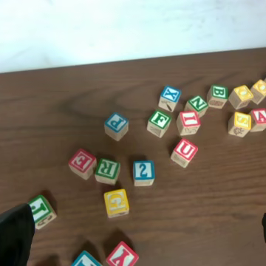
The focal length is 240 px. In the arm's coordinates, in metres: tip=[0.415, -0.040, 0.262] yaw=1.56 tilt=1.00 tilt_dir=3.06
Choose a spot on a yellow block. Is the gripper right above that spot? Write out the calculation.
Yellow block: pixel (117, 202)
Where the gripper would land: (124, 257)
Gap right in the picture ≈ -0.013 m
Gap up in the picture ≈ 0.067 m
Picture right, in the arm's axes = (cos(yaw), sin(yaw)) = (cos(1.56), sin(1.56)) = (0.011, 1.000)
Picture up, in the arm's axes = (-sin(yaw), cos(yaw)) = (-1.000, 0.011)
Move = gap right × picture right + gap up × picture up = -0.013 × (0.011, 1.000) + 0.067 × (-1.000, 0.011) = (-0.067, -0.012) m
Goal = tip + move = (0.415, -0.040) + (-0.067, -0.012) = (0.348, -0.052) m
Length of the move = √((-0.067)² + (-0.012)²) = 0.068 m
Lined up (within 0.02 m)? 0.068 ≥ 0.02, so no
